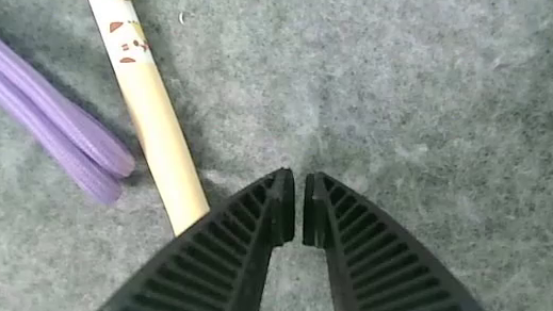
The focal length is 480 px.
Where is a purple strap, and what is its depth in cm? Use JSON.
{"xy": [92, 156], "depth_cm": 12.6}
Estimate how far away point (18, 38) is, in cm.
14.3
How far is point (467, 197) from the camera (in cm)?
13.7
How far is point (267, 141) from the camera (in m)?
0.140
